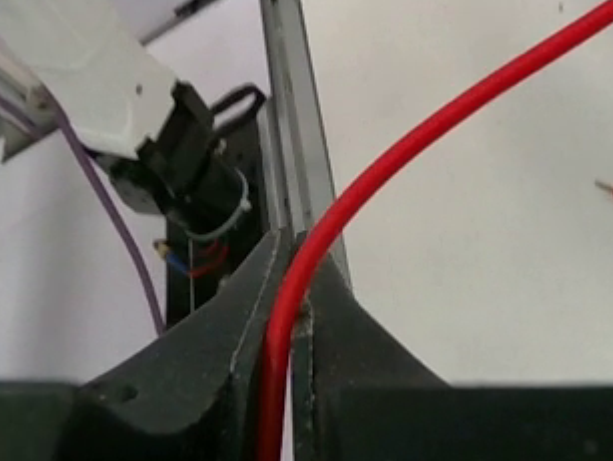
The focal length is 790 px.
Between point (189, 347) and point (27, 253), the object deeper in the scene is point (27, 253).
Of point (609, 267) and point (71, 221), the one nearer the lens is point (609, 267).
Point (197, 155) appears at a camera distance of 22.5 inches.
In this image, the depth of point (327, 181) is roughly 24.1 inches.
